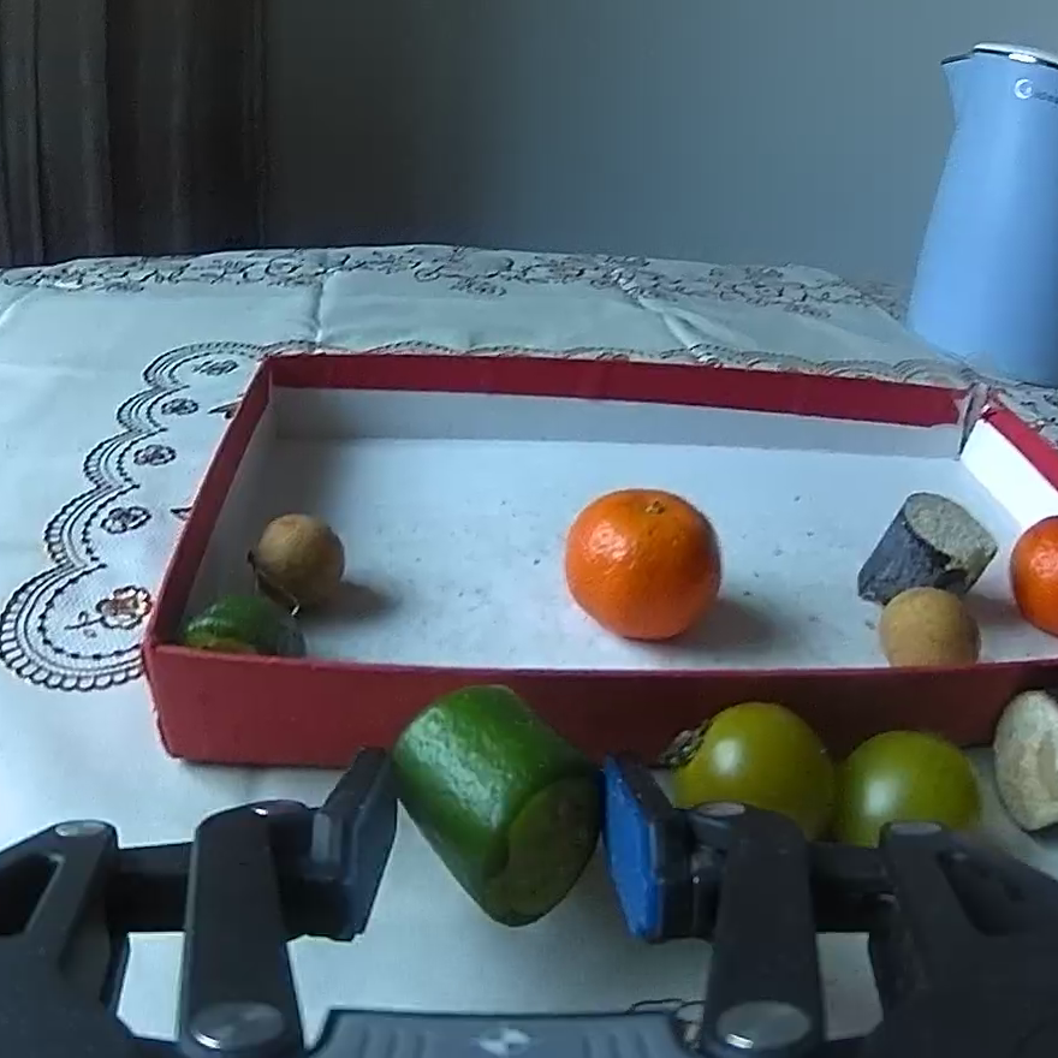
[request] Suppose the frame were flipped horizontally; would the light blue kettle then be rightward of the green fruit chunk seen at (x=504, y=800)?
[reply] no
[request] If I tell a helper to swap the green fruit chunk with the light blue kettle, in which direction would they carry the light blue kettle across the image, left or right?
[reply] left
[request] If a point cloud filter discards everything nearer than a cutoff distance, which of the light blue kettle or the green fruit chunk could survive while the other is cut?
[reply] the light blue kettle
